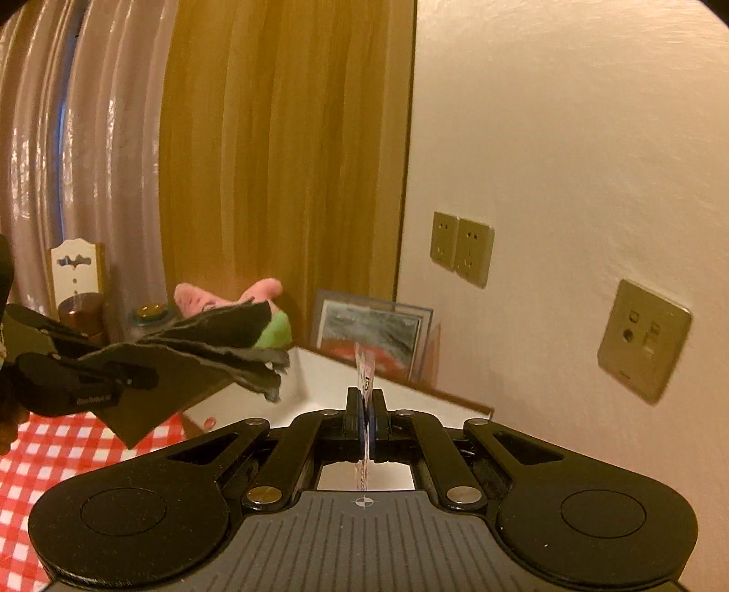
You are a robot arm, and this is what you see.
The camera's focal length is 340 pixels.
Distance from camera to the spot at [439, 93]: does it exceed 30 centimetres? Write 1 for yes and 0 for no. Answer: 1
Kindly provide the distance between the spot at [317, 91] and the spot at [452, 467]. Measure in centimeters. No need to be exact. Leave out the unit. Answer: 68
What's the camera-distance offset of the spot at [577, 390] beyond the spot at [452, 467]? Measure in centimeters. No need to be exact. Leave out the unit. Answer: 24
